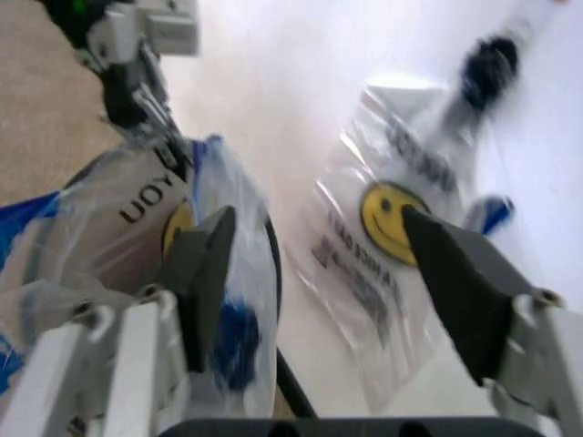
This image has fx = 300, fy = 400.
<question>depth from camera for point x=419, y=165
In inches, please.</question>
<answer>Maybe 17.0 in.</answer>
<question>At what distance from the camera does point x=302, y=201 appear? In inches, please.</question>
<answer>Point x=302, y=201 sits about 21.9 in away.</answer>
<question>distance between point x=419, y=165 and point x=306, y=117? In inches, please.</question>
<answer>Best guess: 8.7 in.</answer>
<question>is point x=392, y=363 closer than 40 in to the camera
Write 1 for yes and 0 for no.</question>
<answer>1</answer>
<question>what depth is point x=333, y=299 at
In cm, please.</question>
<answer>Around 54.8 cm.</answer>
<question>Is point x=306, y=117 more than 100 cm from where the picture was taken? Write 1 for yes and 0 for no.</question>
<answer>0</answer>
